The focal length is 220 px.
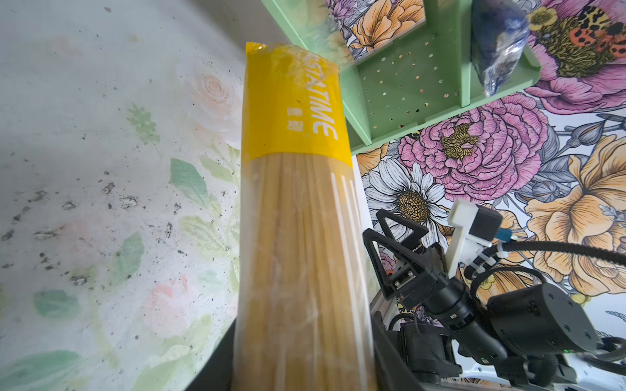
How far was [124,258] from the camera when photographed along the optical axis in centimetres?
16.5

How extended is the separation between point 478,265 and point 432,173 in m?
0.51

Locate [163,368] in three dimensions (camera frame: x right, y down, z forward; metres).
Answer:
(-0.108, 0.128, 0.167)

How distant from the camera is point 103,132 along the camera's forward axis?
0.568ft

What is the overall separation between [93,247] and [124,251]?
0.72 inches

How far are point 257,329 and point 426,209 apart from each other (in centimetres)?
76.5

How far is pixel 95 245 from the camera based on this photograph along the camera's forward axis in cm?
15.3

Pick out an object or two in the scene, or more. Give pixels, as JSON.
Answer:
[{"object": "yellow bag", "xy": [297, 203]}]

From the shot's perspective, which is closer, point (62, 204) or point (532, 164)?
point (62, 204)

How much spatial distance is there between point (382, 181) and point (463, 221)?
21.29 inches

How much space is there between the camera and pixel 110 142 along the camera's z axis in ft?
0.58

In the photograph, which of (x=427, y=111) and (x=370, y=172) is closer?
(x=427, y=111)

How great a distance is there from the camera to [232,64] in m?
0.33

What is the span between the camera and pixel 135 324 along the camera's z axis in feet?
0.53

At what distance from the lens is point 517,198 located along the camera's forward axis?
1.959ft

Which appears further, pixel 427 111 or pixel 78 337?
pixel 427 111

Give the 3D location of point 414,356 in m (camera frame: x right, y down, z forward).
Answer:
(0.189, 0.270, 0.377)

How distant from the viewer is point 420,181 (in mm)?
723
